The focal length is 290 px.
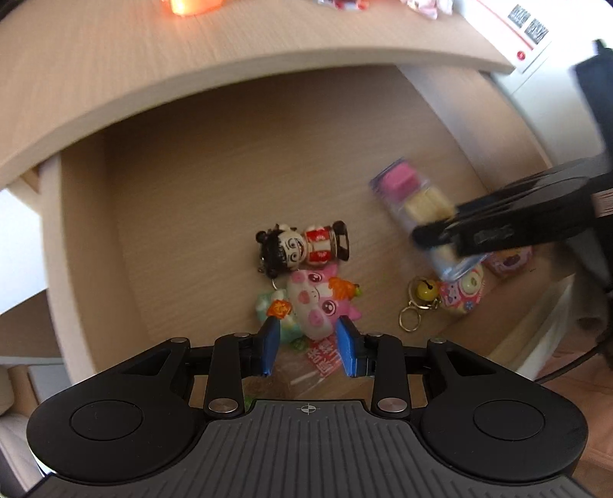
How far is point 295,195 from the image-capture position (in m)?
0.240

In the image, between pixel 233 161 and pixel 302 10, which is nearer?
pixel 302 10

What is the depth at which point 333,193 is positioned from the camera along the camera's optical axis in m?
0.247

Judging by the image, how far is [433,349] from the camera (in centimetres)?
8.5

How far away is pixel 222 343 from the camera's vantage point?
0.091 m

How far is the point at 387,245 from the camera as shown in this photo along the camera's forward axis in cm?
24.2

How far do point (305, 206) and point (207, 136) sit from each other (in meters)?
0.115

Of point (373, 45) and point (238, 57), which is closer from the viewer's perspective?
point (238, 57)

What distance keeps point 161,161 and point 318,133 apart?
0.499 feet

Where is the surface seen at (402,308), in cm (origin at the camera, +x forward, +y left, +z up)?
(22.9, -7.8, -4.6)

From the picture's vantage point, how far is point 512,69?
0.218 metres

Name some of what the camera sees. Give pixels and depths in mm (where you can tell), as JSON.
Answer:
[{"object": "key ring", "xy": [422, 297]}, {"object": "pink pig toy", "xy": [318, 302], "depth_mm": 186}, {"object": "open wooden drawer", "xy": [215, 180], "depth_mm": 229}]

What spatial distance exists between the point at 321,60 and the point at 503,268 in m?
0.240

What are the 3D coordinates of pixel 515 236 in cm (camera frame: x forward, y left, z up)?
(12.3, -11.0, 0.9)

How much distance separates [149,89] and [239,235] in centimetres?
13.2

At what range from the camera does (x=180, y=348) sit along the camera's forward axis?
84mm

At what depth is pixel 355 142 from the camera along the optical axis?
26.8 centimetres

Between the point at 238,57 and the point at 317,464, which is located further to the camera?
the point at 238,57
